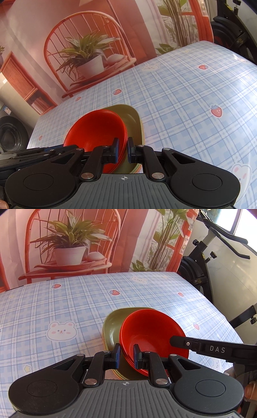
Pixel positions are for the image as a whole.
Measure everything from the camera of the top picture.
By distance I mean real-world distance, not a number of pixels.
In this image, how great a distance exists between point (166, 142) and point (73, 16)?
22.61 inches

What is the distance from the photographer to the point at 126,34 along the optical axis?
0.47 metres

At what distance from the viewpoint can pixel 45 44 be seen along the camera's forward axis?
0.42 metres

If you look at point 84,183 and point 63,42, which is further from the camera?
point 63,42

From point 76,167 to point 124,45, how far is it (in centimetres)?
57.2

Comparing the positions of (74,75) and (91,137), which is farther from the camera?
(74,75)

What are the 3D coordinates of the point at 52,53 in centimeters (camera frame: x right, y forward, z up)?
(-34.5, 46.2, 29.0)

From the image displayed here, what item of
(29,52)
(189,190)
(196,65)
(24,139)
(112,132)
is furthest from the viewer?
(24,139)

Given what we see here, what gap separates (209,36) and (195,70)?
0.46m

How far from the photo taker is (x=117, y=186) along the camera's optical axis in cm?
4.9

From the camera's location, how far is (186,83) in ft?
0.86

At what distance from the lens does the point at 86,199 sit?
3.9cm

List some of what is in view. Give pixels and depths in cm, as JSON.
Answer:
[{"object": "green plates", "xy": [133, 119], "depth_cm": 21.3}]

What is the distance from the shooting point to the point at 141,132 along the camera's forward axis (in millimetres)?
179

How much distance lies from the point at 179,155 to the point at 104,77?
58.2 centimetres

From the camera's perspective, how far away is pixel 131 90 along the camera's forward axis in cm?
33.6

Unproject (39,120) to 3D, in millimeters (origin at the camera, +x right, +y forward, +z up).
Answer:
(-436, 519, -44)

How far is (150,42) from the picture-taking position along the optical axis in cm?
51.4
